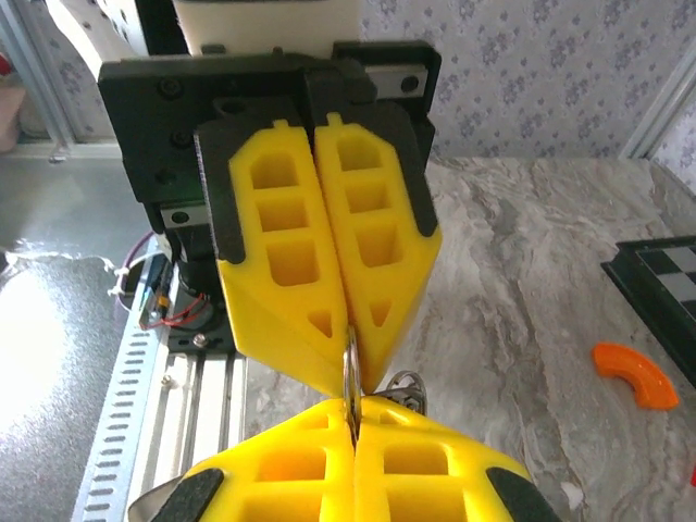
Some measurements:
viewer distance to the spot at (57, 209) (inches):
22
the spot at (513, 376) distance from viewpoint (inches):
18
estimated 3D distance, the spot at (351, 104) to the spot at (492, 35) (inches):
25
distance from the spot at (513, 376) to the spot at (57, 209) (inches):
24
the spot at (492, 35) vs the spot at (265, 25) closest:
spot at (265, 25)
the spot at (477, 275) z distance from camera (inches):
21
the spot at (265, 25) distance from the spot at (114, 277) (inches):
18
